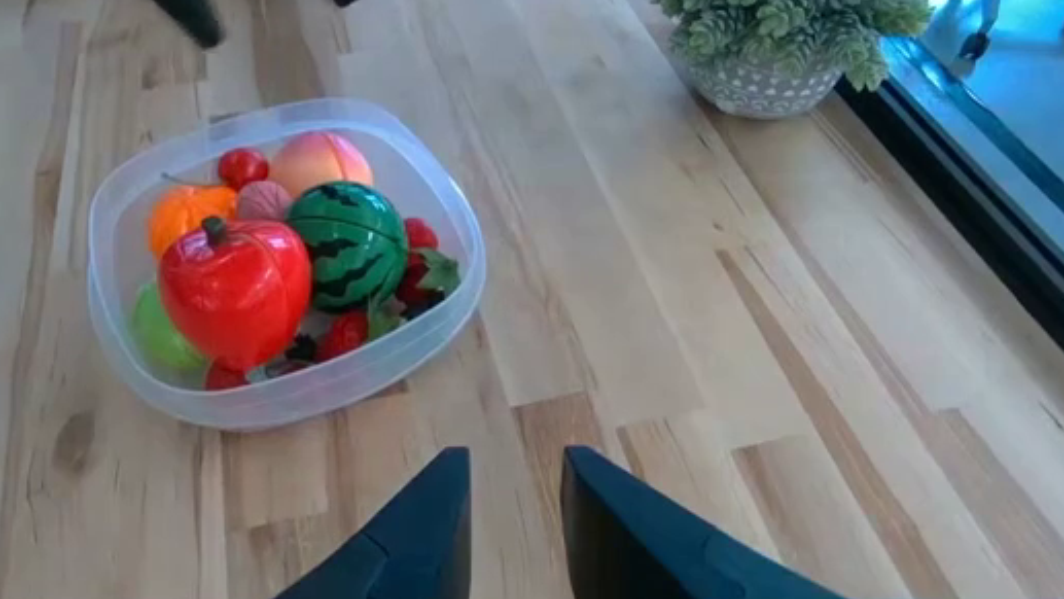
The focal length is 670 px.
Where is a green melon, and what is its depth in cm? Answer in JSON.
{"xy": [346, 221], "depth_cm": 28.8}
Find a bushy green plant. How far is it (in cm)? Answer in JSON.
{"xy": [799, 29], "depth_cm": 34.8}
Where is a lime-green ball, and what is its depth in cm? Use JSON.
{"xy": [167, 348], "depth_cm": 28.5}
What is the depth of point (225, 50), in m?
0.47
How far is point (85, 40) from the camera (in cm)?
47.9
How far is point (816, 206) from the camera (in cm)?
38.8
